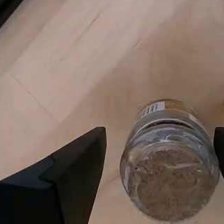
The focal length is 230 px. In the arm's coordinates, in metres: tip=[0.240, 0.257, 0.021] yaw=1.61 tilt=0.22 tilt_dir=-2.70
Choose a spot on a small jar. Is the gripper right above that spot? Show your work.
Small jar: at (170, 161)
Spot straight below the gripper: (159, 140)
Offset right in the image ≈ 0.004 m
Offset up in the image ≈ 0.002 m
Image right, in the arm's axes = (cos(yaw), sin(yaw)) = (cos(1.61), sin(1.61)) = (-0.039, 0.999)
Image up, in the arm's axes = (-sin(yaw), cos(yaw)) = (-0.999, -0.039)
Move = offset right × image right + offset up × image up = 0.004 × (-0.039, 0.999) + 0.002 × (-0.999, -0.039) = (-0.002, 0.004) m
Goal = tip + move = (0.240, 0.257) + (-0.002, 0.004) = (0.238, 0.261) m
Distance to move = √((-0.002)² + 0.004²) = 0.004 m
Lined up (within 0.02 m)? 0.004 < 0.02, so yes
